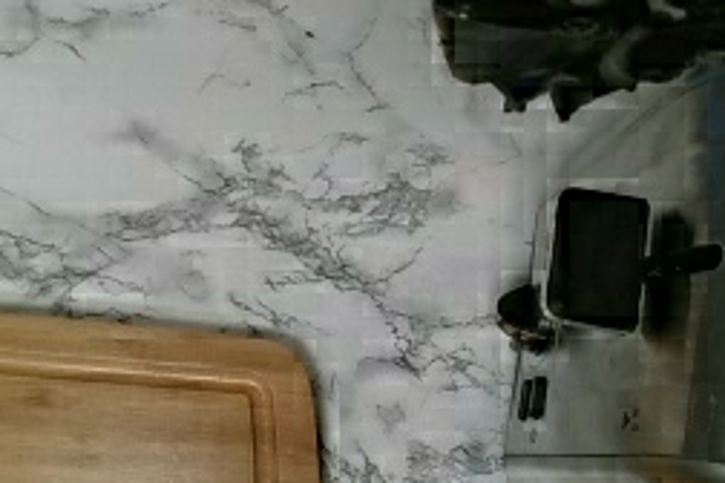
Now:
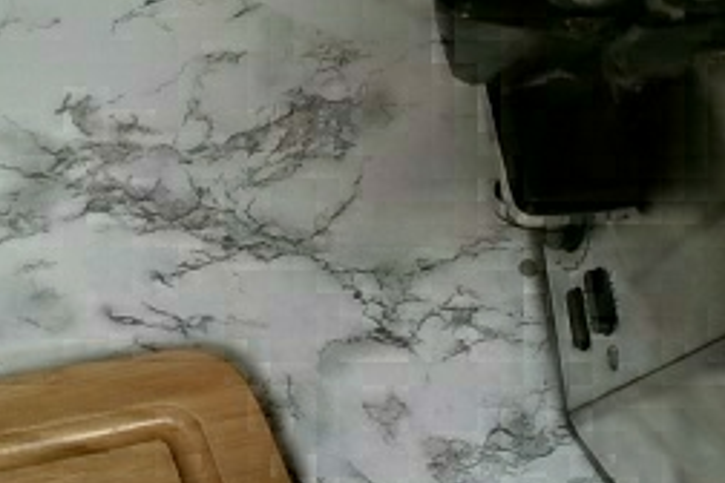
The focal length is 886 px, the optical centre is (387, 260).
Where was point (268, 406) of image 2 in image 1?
[316, 389]
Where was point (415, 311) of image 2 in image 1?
[429, 353]
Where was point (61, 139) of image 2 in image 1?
[231, 170]
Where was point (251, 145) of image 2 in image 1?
[354, 206]
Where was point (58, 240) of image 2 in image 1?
[212, 239]
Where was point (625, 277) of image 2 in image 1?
[554, 391]
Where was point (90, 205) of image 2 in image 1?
[238, 221]
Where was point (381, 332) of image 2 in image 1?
[402, 360]
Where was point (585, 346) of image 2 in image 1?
[523, 419]
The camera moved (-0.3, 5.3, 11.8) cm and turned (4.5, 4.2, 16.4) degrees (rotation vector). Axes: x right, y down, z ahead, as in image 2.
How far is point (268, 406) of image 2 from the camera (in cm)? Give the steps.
Same point in image 1: (316, 389)
Lens distortion: small
Corrected for the turn = (316, 389) rotated by (-4.5, -4.2, -16.4) degrees = (300, 486)
Shift in y = 486 - 406 = 80 px
Pixels from centre = 486 - 260 = 226 px
Depth = (focal length · move down - pixels from centre · move ahead) / shift = (886 · 5.3 - 226 · 11.8) / 80 = (4695.8 - 2666.8) / 80 = 2029 / 80 = 25.4 cm
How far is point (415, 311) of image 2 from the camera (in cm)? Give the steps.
Same point in image 1: (429, 353)
Lens distortion: small
Corrected for the turn = (429, 353) rotated by (-4.5, -4.2, -16.4) degrees = (400, 416)
Shift in y = 416 - 311 = 105 px
Pixels from centre = 416 - 260 = 156 px
Depth = (focal length · move down - pixels from centre · move ahead) / shift = (886 · 5.3 - 156 · 11.8) / 105 = (4695.8 - 1840.8) / 105 = 2855 / 105 = 27.2 cm
